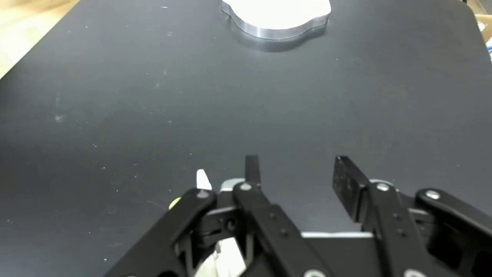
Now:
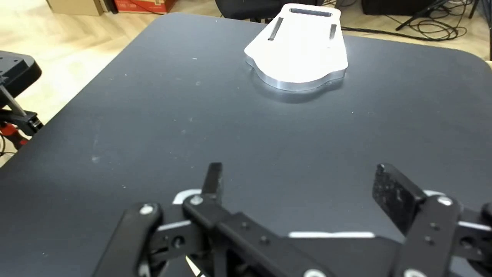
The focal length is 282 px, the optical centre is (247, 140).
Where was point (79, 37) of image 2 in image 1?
[33, 1]
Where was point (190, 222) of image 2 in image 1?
on the gripper
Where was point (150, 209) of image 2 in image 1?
on the gripper
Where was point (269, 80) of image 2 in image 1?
[248, 29]
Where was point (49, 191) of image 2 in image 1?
[9, 155]
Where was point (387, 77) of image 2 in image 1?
[371, 23]
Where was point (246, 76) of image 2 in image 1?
[223, 25]
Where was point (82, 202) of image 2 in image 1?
[49, 165]
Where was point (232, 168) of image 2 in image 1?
[213, 121]
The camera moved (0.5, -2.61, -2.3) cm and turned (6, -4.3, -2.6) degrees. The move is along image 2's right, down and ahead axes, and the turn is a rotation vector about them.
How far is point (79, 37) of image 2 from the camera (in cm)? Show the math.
Same point in image 1: (33, 1)
Lens distortion: small
Without the rotation = (33, 1) rotated by (-6, 4.3, 2.6) degrees = (78, 34)
Parallax in y = 34 − 37 = -3 px, too small to triangulate
Estimated depth ≈ 199.6 cm
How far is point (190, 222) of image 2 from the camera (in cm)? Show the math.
Same point in image 1: it moves with the camera, so can't triangulate
Estimated depth ≈ 10.9 cm
